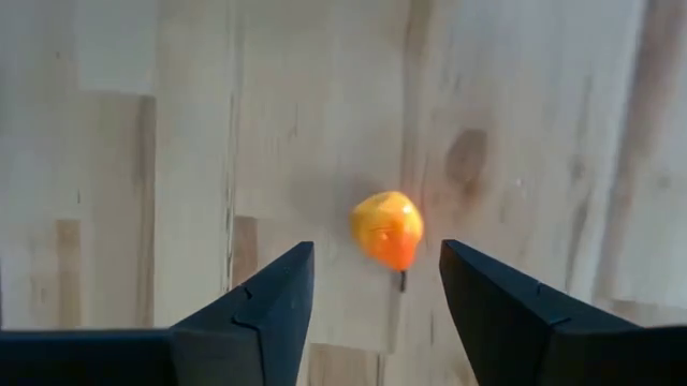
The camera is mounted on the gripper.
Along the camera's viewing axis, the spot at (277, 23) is 16 centimetres out.
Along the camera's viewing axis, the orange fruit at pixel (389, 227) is 15 centimetres out.
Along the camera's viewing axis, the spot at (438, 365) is 17 centimetres out.
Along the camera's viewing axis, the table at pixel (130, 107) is 18 centimetres out.
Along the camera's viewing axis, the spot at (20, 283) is 19 centimetres out.
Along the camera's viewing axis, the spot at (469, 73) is 16 centimetres out.
